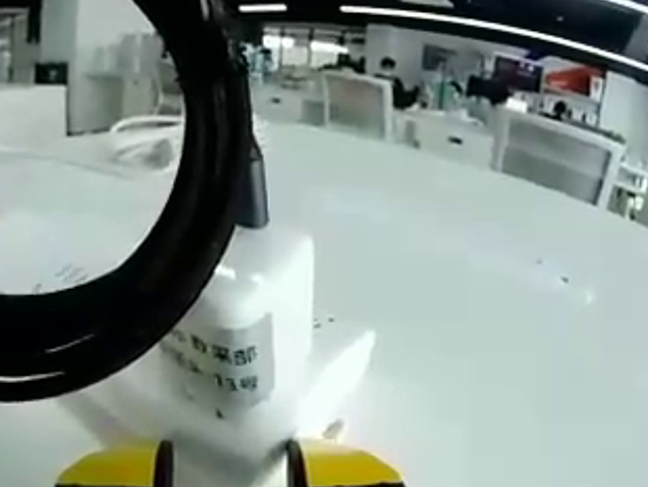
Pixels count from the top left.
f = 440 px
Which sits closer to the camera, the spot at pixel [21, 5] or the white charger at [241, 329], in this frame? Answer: white charger at [241, 329]
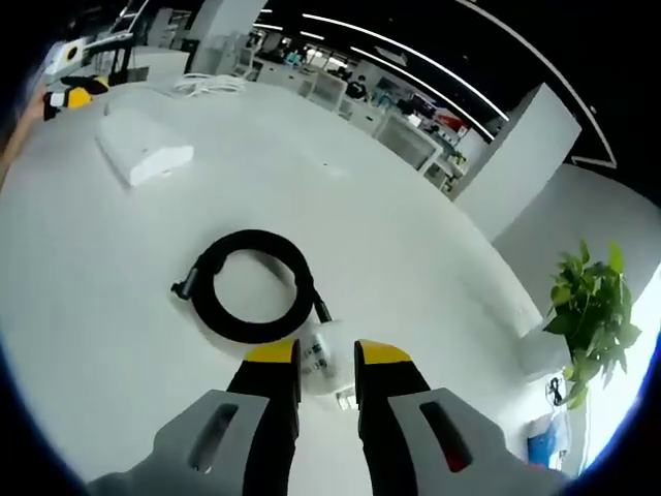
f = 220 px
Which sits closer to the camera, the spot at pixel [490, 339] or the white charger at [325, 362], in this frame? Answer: white charger at [325, 362]
